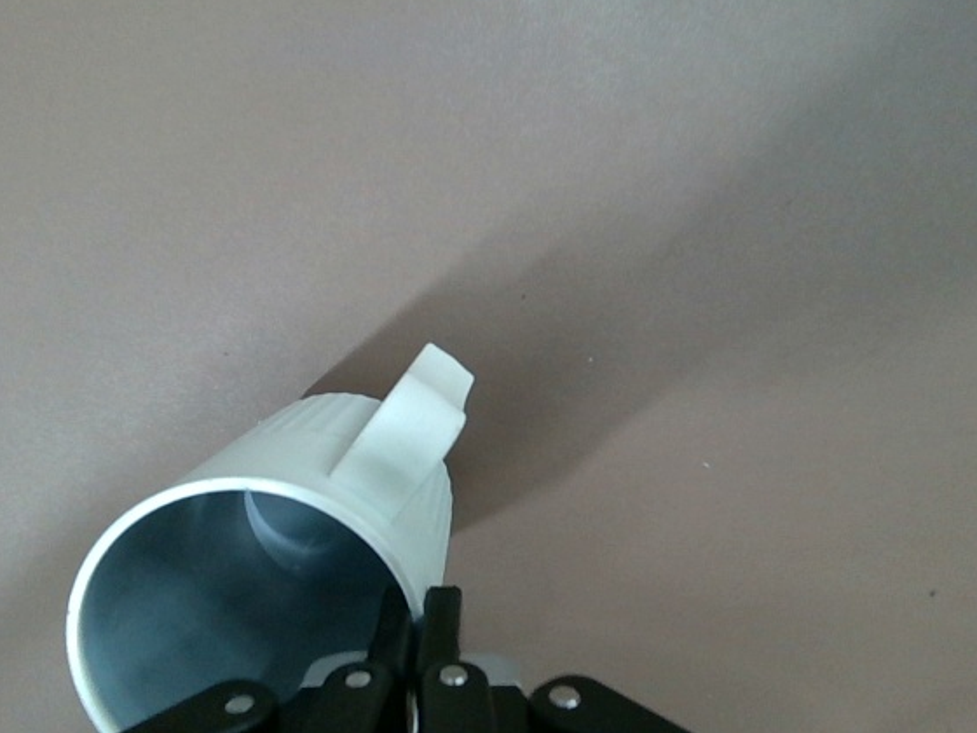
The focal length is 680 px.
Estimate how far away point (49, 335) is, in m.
0.253
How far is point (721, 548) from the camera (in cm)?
25.9
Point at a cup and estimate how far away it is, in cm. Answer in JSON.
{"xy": [252, 571], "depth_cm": 21.7}
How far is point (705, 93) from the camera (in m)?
0.217
